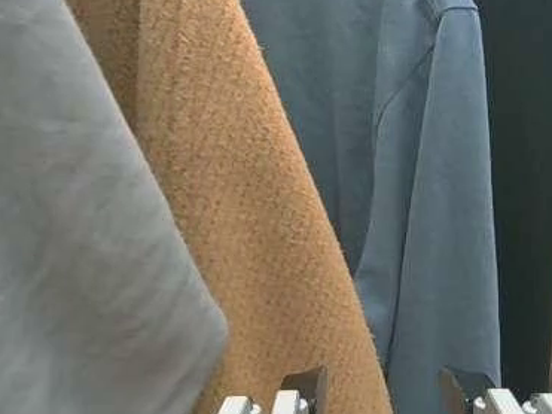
camera-to-point 543,189 distance: 46.7 cm.
spatial distance point 551,240 to point 503,137: 9.7 cm.
viewer distance to point 505,109: 48.2 cm.
range point 543,189 to point 502,109: 7.7 cm.
point 551,240 distance from lens: 47.0 cm.
depth of point 502,109: 48.3 cm.
